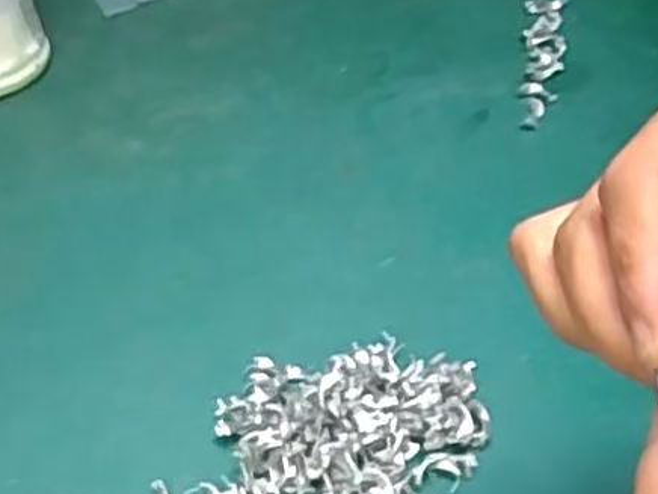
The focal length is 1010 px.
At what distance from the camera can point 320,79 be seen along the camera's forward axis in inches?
22.23

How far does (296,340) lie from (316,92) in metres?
0.179

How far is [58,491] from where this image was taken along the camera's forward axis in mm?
392

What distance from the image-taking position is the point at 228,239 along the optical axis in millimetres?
483

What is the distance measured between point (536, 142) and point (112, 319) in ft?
0.743

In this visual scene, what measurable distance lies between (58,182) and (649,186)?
38.8 centimetres

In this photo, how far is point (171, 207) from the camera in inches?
19.86

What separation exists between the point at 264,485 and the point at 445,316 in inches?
4.39

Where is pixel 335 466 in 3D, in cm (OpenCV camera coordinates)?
(0.3, 8.2, 37.8)

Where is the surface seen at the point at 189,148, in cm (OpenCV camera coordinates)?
(-7.4, -5.2, 53.6)

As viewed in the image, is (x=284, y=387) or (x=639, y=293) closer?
(x=639, y=293)

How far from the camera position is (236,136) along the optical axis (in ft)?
1.764

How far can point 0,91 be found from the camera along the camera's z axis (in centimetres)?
59.5

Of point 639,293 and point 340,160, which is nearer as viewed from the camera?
point 639,293

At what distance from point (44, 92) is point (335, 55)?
0.173 meters

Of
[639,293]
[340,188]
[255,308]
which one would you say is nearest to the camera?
[639,293]

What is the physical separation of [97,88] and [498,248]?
0.870 feet

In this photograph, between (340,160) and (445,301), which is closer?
(445,301)

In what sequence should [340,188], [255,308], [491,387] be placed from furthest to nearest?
[340,188]
[255,308]
[491,387]

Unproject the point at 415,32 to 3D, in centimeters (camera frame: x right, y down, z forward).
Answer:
(5.1, -12.5, 58.6)

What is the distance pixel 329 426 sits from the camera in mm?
388

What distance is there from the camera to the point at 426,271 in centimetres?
45.5

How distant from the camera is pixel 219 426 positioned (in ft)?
1.303
